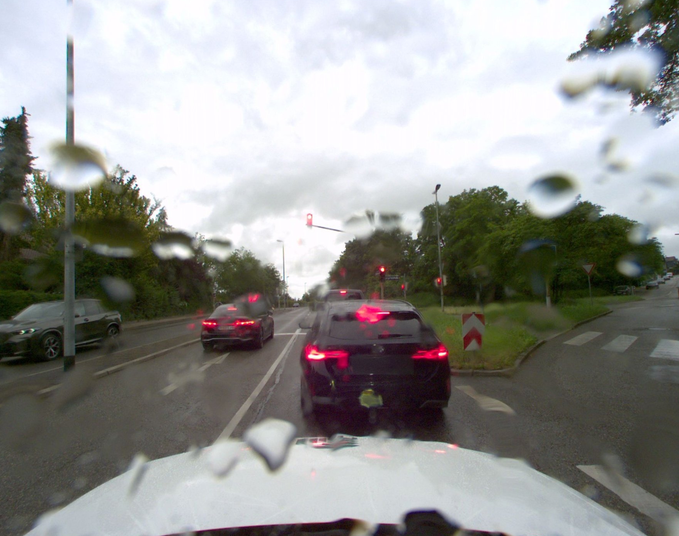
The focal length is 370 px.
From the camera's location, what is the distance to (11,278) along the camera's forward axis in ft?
72.4

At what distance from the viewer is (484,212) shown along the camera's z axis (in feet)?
140

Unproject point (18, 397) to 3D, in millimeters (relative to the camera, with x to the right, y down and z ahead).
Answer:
(-5123, 2035, 5593)

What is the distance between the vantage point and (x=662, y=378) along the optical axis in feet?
21.0

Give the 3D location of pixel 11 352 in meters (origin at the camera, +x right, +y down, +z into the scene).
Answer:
(-9.10, 2.30, 9.79)

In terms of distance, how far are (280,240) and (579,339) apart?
48.0 metres

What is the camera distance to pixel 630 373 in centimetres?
691

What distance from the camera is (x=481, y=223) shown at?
46.4 meters

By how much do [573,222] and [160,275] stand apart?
110ft

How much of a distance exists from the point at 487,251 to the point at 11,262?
28354mm

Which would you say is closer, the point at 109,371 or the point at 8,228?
the point at 109,371

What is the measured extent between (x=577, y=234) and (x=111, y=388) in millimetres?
20794

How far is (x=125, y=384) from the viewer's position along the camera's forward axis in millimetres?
6835

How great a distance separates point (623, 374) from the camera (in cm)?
681

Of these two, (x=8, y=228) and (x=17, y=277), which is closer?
(x=17, y=277)

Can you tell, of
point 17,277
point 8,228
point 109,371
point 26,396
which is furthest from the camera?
point 8,228

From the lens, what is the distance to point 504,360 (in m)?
7.60

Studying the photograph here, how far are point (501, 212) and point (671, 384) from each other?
138 ft

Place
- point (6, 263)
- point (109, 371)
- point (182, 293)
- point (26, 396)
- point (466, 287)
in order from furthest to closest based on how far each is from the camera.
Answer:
point (466, 287), point (182, 293), point (6, 263), point (109, 371), point (26, 396)

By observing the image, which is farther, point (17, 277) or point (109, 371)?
point (17, 277)

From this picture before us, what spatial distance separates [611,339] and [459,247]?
1332 inches

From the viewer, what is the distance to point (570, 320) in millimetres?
15269

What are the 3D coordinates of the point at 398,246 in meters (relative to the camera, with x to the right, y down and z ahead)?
(9.10, -3.19, 59.73)
